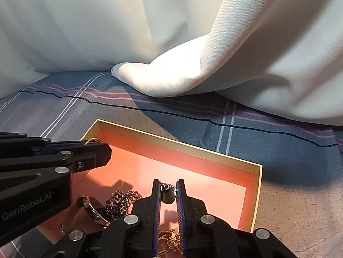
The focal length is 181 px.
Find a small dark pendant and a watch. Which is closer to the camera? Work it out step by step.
Small dark pendant: at (170, 193), depth ≈ 12.4 cm
Watch: at (93, 208), depth ≈ 15.4 cm
Depths: 12.4 < 15.4
Closer to the camera: small dark pendant
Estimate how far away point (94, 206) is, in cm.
15.7
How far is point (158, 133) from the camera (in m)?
0.260
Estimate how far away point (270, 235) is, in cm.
6.1
